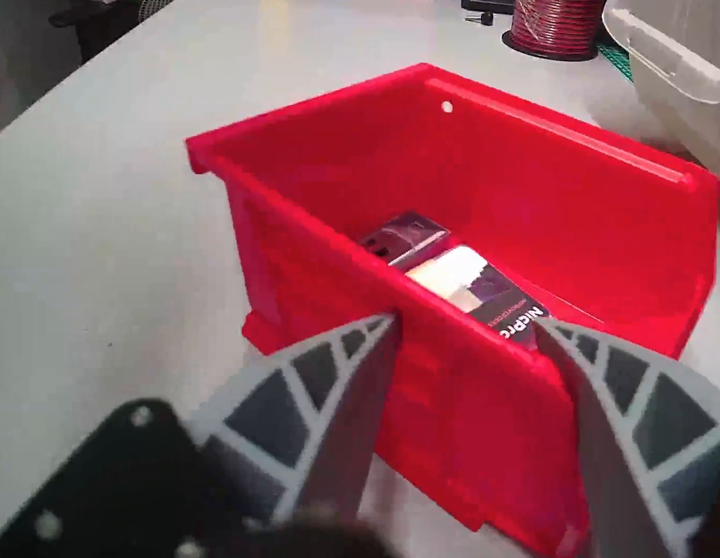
- depth at the crimson red tool box near column 461, row 192: 213 millimetres
- sensor-to-spot at column 621, row 535 distance: 71 millimetres
- nearer to lens (the spot at column 465, row 421 / the spot at column 29, row 525): the spot at column 29, row 525
- the spot at column 601, row 159 camera range: 159 millimetres
- depth at the spot at column 493, row 522: 140 millimetres
- camera range to the spot at column 670, row 80: 208 millimetres
- camera-to-spot at column 41, row 20 distance: 1770 millimetres
- real distance the crimson red tool box near column 461, row 192 to the spot at column 621, row 535: 160 millimetres
